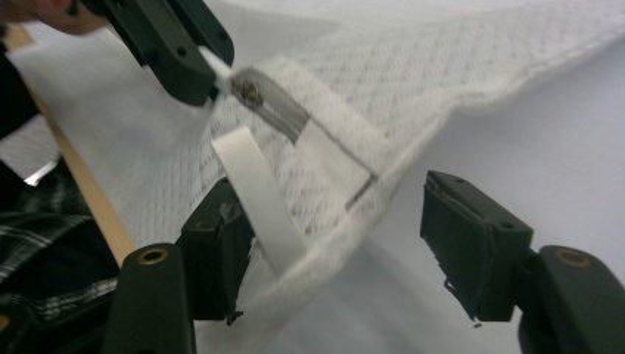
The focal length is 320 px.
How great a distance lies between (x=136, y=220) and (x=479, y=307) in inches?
7.26

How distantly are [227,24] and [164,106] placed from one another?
8.8cm

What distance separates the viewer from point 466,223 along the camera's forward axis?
7.5cm

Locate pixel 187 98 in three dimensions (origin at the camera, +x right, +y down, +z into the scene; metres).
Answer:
(-0.041, -0.026, 0.105)

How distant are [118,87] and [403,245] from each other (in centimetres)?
23.8

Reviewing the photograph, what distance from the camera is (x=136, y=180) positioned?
0.663 feet

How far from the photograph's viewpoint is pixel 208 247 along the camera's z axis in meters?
0.069

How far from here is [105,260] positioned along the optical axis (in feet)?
0.846

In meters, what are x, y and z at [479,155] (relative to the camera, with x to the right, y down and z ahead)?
(0.087, -0.011, 0.165)

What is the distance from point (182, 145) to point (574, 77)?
0.760 ft

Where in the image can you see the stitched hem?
(347,148)

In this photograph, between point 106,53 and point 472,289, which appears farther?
point 106,53

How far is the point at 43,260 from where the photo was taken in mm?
261

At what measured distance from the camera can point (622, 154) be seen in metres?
0.151

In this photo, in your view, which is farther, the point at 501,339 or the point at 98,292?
the point at 98,292

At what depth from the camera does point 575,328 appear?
1.95 inches

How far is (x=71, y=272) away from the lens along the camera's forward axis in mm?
254
